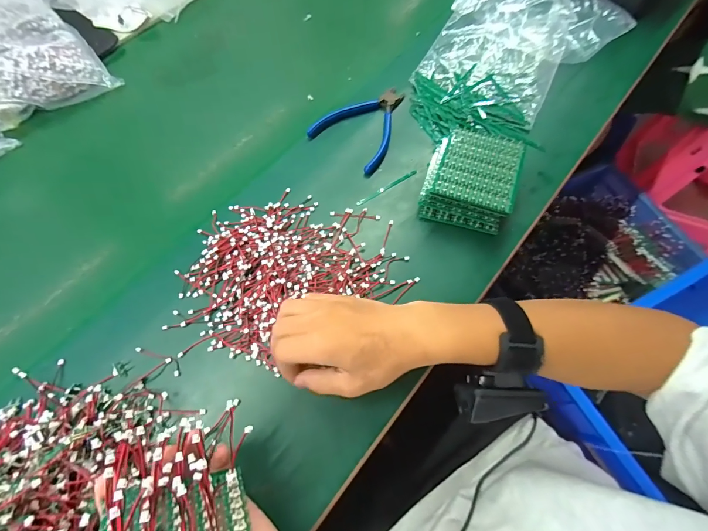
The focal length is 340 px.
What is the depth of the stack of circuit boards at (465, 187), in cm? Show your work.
Opposite edges: (479, 131), (458, 226)
Actual size parallel to the image plane ~ 10.9 cm
Apparent size = sqrt((479 - 458)**2 + (226 - 131)**2) = 97 px
Distance = focal length * actual size / apparent size = 340 * 10.9 / 97 = 38.2 cm
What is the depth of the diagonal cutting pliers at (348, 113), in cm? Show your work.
Opposite edges: (307, 137), (404, 96)
Actual size parallel to the image plane ~ 13.9 cm
Apparent size = sqrt((404 - 307)**2 + (137 - 96)**2) = 105 px
Distance = focal length * actual size / apparent size = 340 * 13.9 / 105 = 45.0 cm
